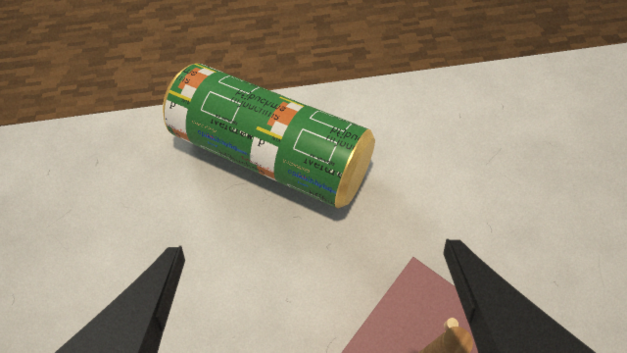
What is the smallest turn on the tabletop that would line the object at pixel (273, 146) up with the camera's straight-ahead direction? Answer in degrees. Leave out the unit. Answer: 60
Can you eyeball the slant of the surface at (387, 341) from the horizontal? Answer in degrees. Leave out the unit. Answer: 0
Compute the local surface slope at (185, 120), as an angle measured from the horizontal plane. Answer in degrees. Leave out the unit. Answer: 57
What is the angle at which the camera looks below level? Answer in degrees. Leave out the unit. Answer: 61
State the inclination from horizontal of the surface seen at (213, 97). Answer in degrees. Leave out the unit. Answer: 12
